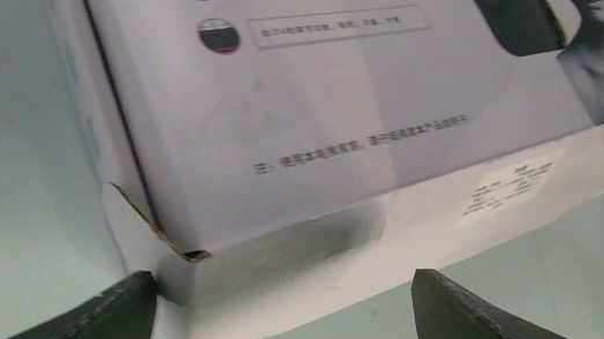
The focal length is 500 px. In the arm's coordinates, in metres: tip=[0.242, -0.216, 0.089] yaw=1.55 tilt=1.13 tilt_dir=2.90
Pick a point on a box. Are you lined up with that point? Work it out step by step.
Box: pixel (377, 122)
Spot straight below the gripper: (278, 286)
Offset right in the picture ≈ 0.025 m
Offset up in the picture ≈ 0.051 m
Picture right, in the arm's axes = (cos(yaw), sin(yaw)) = (cos(1.55), sin(1.55)) = (0.021, 1.000)
Picture up, in the arm's axes = (-sin(yaw), cos(yaw)) = (-1.000, 0.021)
Move = offset right × picture right + offset up × picture up = 0.025 × (0.021, 1.000) + 0.051 × (-1.000, 0.021) = (-0.050, 0.026) m
New position = tip + move = (0.242, -0.216) + (-0.050, 0.026) = (0.192, -0.190) m
Length of the move = √((-0.050)² + 0.026²) = 0.056 m
Lined up (within 0.02 m)? 0.056 ≥ 0.02, so no
